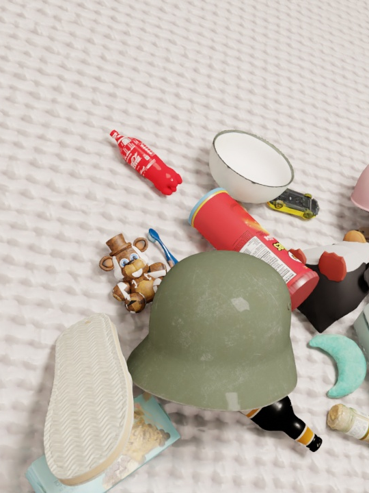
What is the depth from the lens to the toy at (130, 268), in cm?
90.4
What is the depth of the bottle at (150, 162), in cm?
103.1
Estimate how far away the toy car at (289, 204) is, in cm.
114.7
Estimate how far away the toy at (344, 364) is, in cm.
100.9
